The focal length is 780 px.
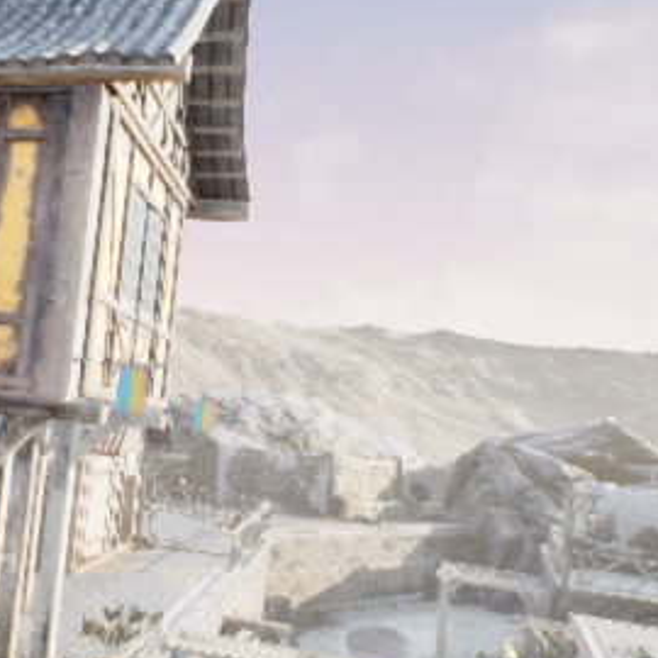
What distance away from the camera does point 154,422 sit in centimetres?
1011

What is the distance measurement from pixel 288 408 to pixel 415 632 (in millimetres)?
21017

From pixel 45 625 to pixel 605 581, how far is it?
23.7m

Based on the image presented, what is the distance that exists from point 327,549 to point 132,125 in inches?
1086

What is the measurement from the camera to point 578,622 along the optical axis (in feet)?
67.4

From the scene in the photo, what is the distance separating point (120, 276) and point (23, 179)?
1504 millimetres

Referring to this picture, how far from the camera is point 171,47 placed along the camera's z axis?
6832mm

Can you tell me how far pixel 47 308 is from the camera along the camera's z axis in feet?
22.8

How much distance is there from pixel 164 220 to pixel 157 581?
11.6 m

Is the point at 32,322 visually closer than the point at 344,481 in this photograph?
Yes

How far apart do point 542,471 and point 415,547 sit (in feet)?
28.9

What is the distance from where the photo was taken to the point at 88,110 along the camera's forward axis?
7.22 m

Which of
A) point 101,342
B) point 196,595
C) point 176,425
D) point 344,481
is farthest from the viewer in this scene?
point 176,425

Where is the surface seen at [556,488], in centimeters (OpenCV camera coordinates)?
(1085, 804, 4248)

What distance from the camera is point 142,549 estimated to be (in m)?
22.6

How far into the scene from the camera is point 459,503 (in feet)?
149

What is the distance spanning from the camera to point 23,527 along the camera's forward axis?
9.96 m

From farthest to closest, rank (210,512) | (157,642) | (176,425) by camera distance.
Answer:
1. (176,425)
2. (210,512)
3. (157,642)

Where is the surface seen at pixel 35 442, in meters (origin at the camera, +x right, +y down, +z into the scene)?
(-4.08, 1.57, 10.18)

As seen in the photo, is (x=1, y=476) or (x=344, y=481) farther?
(x=344, y=481)

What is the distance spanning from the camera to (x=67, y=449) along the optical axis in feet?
33.0

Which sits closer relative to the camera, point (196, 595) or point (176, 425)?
point (196, 595)

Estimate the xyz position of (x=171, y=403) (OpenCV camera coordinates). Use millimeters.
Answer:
(-10168, 4700, 48361)
